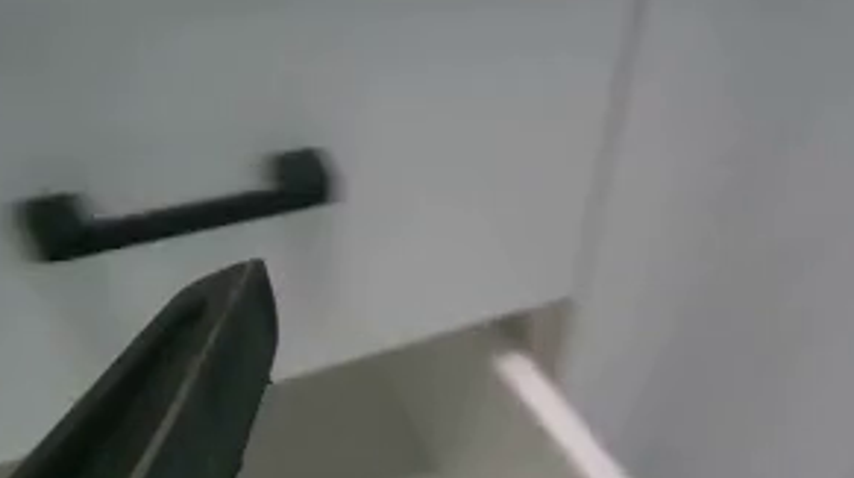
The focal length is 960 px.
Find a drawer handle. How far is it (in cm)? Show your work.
Position in the image: (68, 233)
Edges: (23, 233), (332, 178)
Size in the image = √((332 − 23)² + (233 − 178)²) = 314 px
Real size ≈ 9.8 cm
Distance = focal length × real size ÷ size in the image = 960 × 9.8 ÷ 314 = 30.0 cm
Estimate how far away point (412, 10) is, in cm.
32.9
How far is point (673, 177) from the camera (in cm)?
46.4
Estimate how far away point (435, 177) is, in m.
0.383
